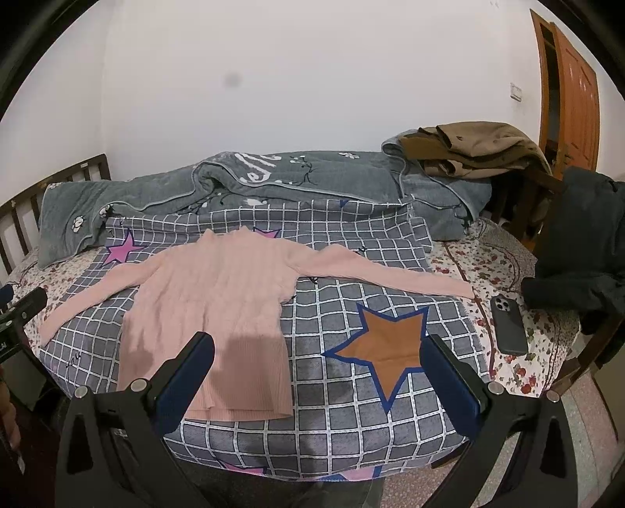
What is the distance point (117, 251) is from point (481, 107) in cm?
165.4

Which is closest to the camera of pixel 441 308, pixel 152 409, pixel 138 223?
pixel 152 409

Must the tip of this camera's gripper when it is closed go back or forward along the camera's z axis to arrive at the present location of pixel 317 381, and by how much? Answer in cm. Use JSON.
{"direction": "forward", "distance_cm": 18.1}

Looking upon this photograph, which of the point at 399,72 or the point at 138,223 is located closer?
the point at 138,223

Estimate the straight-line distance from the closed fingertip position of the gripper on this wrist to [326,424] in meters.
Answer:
0.227

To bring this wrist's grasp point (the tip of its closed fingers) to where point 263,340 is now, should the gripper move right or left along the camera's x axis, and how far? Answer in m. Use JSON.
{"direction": "left", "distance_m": 0.076}

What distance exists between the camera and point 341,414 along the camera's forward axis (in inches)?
11.06

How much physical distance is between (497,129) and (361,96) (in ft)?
1.871

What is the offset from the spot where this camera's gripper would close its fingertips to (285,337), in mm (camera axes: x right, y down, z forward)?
(-50, 73, 229)

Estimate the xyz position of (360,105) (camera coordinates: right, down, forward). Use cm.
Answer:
(18.4, -68.2, 84.6)

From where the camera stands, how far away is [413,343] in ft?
1.114

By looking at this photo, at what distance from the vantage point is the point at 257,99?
0.828 metres

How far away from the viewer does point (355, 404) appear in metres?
0.287

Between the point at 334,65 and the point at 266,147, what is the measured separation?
0.479 metres

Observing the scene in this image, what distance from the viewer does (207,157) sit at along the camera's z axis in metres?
0.961

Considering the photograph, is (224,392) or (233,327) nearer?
(224,392)

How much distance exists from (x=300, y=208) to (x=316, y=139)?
0.456 meters

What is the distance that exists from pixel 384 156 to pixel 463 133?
1.264 ft

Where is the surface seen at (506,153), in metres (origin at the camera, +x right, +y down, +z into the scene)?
(0.602, -0.357, 0.523)

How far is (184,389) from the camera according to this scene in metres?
0.074

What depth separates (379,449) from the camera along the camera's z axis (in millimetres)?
247

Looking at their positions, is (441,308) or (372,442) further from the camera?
(441,308)

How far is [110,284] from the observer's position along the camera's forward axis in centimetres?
42.5

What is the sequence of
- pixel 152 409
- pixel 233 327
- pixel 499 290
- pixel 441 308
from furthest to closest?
pixel 499 290 > pixel 441 308 > pixel 233 327 > pixel 152 409

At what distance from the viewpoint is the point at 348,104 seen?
0.845m

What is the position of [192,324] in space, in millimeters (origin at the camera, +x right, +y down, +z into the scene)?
(-204, 95, 350)

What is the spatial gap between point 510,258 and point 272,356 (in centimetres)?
70.9
